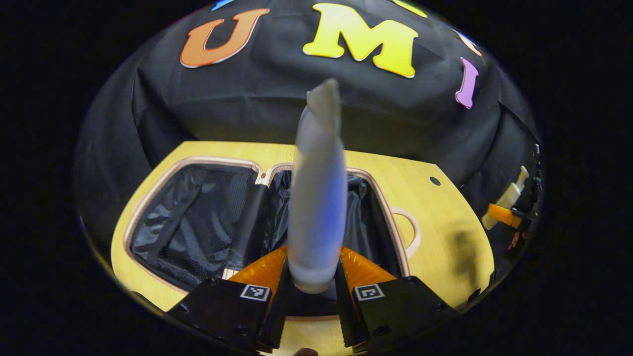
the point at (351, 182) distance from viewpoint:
33.5 cm
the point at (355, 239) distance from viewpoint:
25.2 cm
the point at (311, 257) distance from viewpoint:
9.3 cm
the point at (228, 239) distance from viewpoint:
17.7 cm
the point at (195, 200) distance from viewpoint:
21.5 cm
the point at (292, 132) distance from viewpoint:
47.1 cm
